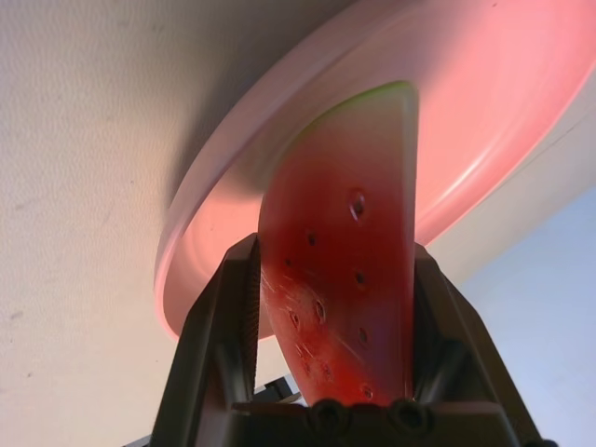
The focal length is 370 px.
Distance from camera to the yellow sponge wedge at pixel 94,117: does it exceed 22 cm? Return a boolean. Not found
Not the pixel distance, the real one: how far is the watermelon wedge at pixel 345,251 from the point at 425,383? Roughly 3.8 cm
